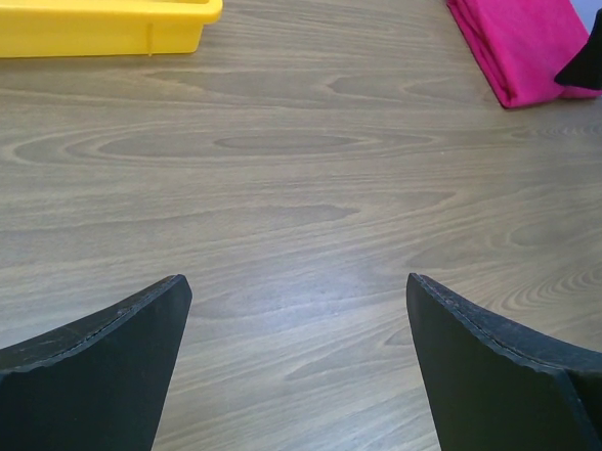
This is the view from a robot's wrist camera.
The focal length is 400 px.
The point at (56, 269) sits 28 cm from the camera.
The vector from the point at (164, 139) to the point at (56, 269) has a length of 14 cm.
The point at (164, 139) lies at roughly 35 cm from the camera.
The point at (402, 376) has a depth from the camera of 35 cm.
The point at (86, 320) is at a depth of 10 cm.
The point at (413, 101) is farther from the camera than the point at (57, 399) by 42 cm.
